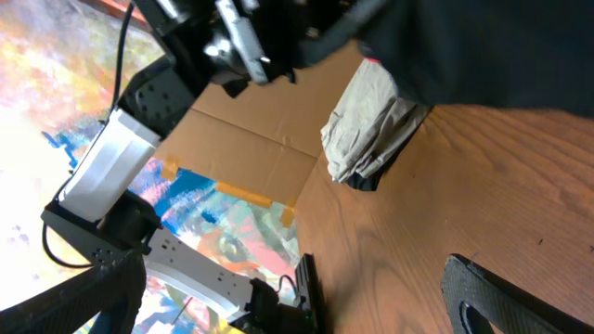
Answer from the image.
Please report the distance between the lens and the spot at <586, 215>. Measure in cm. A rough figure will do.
About 24cm
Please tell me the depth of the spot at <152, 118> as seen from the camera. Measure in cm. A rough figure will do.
About 34cm
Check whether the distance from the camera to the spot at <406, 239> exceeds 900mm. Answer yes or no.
No
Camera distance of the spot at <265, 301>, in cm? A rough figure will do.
About 54cm
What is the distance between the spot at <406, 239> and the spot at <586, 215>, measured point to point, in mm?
About 223mm
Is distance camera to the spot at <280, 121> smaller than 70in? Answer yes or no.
Yes
